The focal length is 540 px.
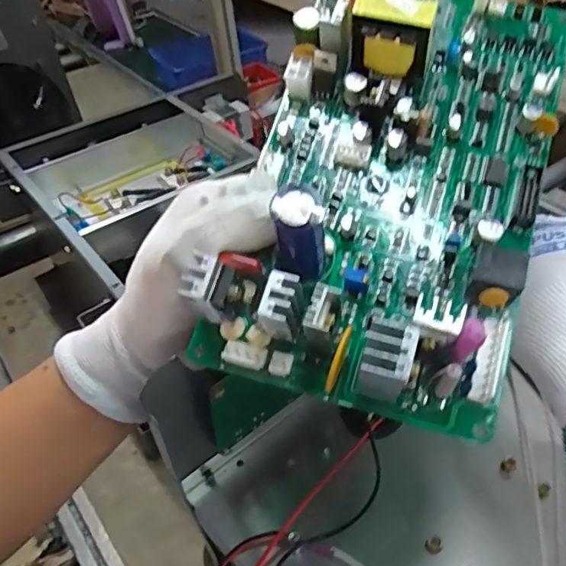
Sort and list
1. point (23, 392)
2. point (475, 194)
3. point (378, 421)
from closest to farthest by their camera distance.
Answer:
point (475, 194), point (23, 392), point (378, 421)

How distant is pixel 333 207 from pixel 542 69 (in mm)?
117

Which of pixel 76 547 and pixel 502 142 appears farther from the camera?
pixel 76 547

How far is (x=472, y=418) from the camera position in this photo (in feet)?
0.616

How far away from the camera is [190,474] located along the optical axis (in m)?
0.325

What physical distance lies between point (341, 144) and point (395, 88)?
33mm

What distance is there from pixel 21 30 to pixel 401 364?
114.1 centimetres

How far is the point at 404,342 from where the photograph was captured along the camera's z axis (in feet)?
0.524

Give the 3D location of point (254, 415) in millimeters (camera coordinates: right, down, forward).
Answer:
(-15, 74, 295)

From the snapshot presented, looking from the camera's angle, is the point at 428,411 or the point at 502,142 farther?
the point at 502,142

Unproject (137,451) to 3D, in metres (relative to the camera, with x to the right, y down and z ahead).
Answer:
(-0.192, 0.228, 0.722)

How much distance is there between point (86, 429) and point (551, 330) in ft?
0.750

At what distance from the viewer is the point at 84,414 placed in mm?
276

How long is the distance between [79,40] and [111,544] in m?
1.965

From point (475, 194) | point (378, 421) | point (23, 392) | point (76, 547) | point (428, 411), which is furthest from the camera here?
point (76, 547)

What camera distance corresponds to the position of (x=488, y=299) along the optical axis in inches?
7.59

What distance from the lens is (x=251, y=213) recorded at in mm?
207

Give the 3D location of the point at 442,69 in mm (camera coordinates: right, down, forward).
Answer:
(73, -96, 246)

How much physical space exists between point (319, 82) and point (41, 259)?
0.946 meters

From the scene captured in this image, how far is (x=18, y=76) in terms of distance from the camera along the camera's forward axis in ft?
3.548

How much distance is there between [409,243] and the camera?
0.705 feet

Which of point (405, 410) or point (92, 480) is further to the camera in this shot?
point (92, 480)

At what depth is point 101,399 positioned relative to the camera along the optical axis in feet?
0.871
